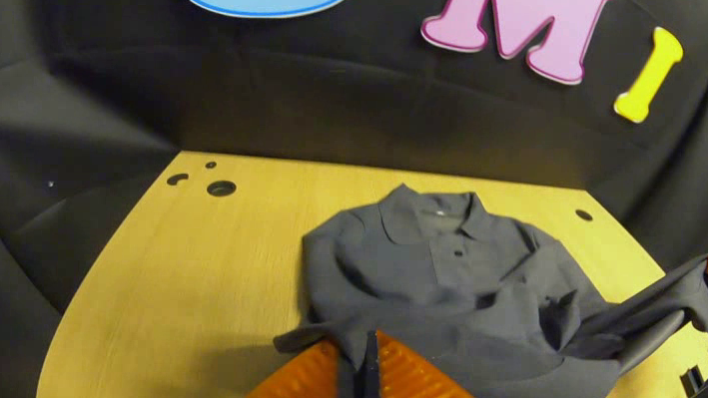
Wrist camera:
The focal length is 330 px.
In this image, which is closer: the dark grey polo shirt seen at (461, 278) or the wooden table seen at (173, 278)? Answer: wooden table
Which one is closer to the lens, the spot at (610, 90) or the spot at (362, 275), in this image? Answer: spot at (362, 275)
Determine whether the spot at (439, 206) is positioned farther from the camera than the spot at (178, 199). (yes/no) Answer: Yes.
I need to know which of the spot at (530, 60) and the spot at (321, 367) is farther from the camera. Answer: spot at (530, 60)
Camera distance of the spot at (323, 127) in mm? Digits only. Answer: 596
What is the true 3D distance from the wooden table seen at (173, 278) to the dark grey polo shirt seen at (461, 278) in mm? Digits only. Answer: 396
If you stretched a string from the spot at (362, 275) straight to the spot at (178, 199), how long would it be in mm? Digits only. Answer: 367
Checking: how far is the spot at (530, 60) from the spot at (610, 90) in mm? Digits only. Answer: 263
